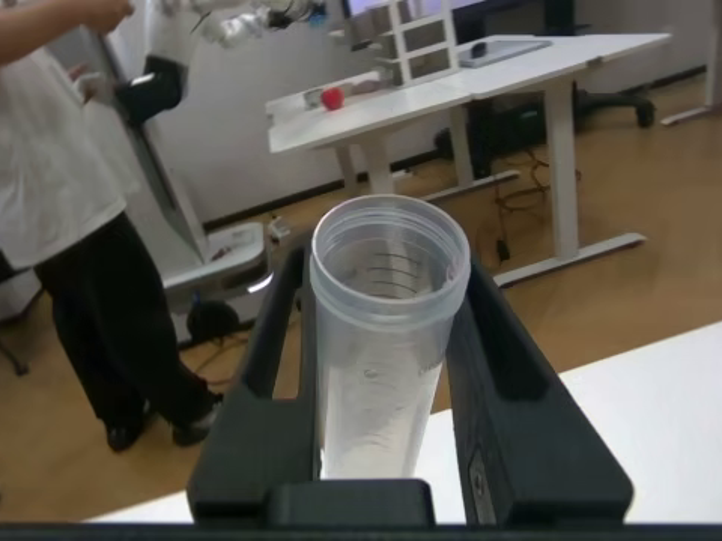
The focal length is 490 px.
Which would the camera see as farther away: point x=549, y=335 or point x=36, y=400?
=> point x=36, y=400
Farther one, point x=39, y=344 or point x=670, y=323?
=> point x=39, y=344
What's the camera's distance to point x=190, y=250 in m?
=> 1.85 m
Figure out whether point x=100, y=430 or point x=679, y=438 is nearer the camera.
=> point x=679, y=438
